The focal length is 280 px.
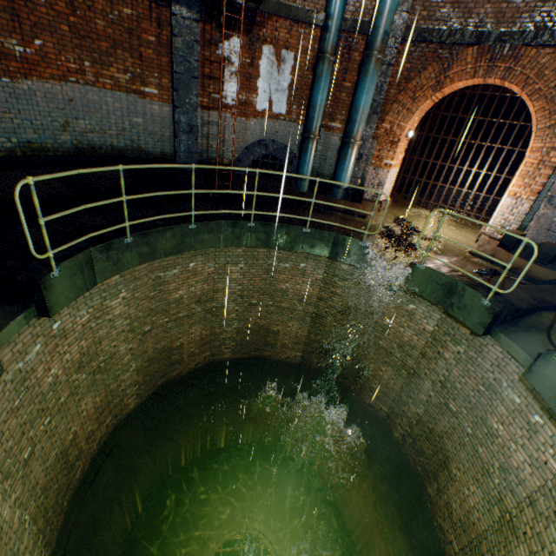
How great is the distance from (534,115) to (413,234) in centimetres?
384

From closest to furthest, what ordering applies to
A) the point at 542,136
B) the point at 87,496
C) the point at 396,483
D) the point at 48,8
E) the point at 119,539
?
the point at 48,8, the point at 87,496, the point at 542,136, the point at 396,483, the point at 119,539

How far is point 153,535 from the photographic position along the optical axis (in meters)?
9.64

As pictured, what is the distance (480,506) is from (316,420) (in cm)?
598

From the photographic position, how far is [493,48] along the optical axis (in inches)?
270

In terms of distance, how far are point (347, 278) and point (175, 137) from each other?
644 cm

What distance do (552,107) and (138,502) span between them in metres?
16.4

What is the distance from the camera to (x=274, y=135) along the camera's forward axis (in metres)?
9.14

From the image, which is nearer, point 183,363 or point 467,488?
point 467,488

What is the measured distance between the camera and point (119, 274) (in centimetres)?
522

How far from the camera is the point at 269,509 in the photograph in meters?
11.1

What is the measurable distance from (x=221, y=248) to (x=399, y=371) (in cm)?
583

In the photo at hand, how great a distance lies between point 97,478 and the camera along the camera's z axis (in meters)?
6.64

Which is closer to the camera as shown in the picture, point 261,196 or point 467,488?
point 467,488

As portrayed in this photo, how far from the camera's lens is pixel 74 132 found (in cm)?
669

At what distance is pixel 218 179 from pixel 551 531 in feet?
33.3

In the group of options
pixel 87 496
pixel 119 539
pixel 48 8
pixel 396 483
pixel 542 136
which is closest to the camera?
pixel 48 8

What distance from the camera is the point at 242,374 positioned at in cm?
1013

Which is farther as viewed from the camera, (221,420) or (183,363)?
(221,420)

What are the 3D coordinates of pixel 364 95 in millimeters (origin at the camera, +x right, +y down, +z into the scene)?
(2478, -5217, 7969)

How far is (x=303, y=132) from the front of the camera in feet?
30.0

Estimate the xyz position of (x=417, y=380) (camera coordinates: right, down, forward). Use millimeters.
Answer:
(3574, 2638, 7125)

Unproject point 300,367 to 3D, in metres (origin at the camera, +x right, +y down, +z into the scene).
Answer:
(0.79, 3.17, 9.90)
